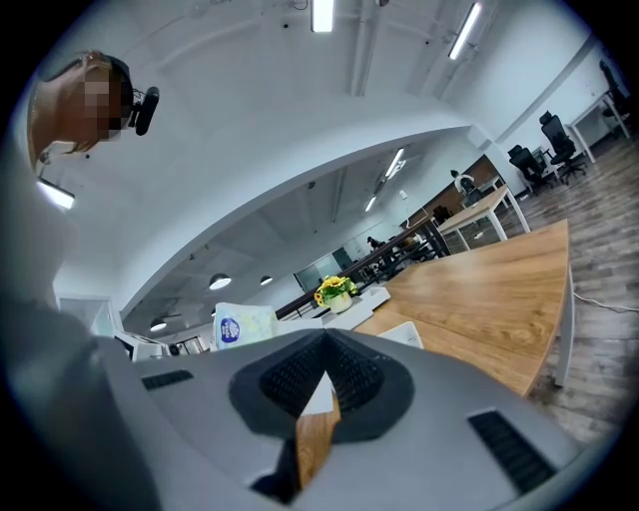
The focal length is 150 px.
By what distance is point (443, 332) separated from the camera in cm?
27.5

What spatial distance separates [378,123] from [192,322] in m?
8.18

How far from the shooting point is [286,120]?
178.4cm

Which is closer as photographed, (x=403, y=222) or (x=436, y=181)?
(x=436, y=181)

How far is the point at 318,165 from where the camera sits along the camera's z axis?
1.59 m

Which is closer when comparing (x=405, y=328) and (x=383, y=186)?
(x=405, y=328)

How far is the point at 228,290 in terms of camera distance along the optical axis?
5.92m

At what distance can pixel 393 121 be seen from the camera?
1862 millimetres

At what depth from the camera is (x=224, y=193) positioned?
1.51 meters

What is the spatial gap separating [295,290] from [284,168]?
543.8 cm

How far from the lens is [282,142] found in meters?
1.69

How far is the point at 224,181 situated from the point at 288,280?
5.25 m

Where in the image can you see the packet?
(243, 324)

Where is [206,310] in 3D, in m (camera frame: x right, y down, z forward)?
(-5.083, 2.437, 5.297)

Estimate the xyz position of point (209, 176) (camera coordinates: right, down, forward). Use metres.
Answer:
(-1.512, -1.027, 1.568)

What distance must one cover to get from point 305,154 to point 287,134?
52.4cm

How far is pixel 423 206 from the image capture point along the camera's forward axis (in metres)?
5.26

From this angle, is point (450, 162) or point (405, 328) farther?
point (450, 162)
